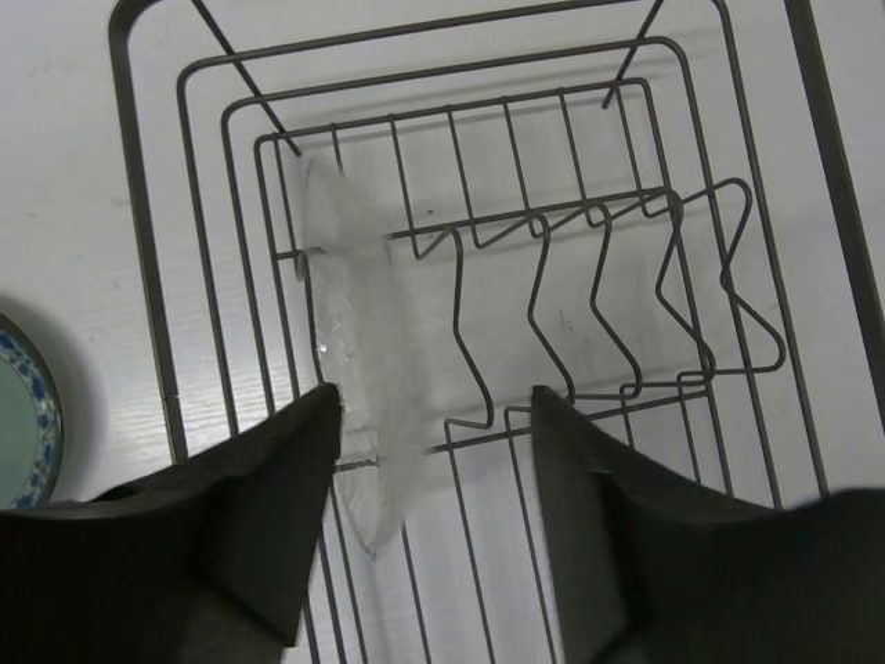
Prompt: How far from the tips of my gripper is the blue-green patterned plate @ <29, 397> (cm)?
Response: approx 25.0 cm

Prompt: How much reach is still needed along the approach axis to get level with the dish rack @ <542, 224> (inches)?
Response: Estimated 6.1 in.

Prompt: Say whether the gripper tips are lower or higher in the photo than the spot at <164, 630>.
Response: In the photo, the gripper tips appear higher than the spot at <164, 630>.

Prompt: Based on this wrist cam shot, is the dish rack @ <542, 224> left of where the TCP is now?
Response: No.

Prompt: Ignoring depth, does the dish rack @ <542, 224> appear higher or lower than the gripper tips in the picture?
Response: The dish rack @ <542, 224> is higher in the picture.

